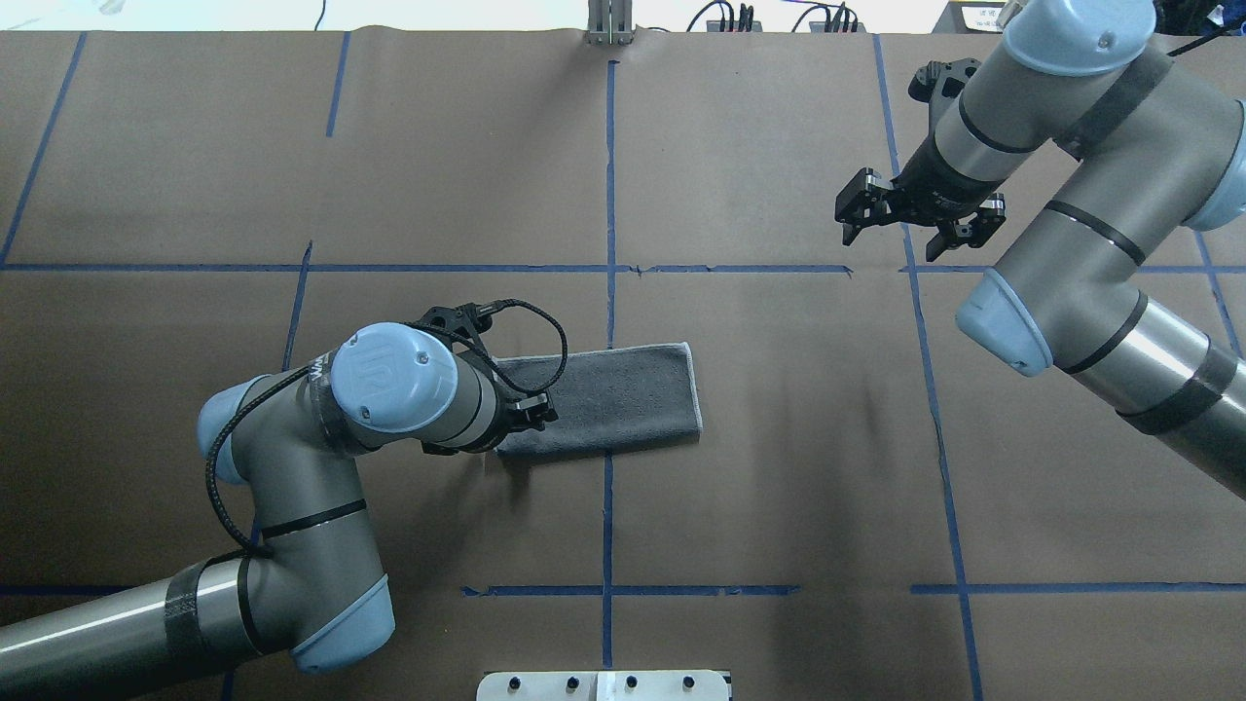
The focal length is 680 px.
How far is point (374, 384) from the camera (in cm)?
47.3
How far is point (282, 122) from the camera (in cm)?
97.6
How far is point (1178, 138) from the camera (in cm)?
43.7
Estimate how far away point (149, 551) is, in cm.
76.3
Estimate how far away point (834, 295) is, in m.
0.889
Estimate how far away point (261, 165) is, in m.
0.946
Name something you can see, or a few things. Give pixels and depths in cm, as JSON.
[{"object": "aluminium frame post", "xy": [609, 21], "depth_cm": 99.0}]
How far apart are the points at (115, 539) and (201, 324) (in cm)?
26.6
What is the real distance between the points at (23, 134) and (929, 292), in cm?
127.4
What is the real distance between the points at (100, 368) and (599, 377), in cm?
61.9
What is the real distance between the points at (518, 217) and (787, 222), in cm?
36.6
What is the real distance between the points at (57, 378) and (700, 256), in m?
0.812
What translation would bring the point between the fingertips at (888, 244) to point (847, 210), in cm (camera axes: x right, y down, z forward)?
-6.5, -2.3, -6.5
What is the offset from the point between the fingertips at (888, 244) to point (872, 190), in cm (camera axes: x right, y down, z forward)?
-5.2, -3.6, -9.6
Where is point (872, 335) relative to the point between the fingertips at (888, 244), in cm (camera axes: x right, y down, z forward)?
3.0, 9.5, 13.0
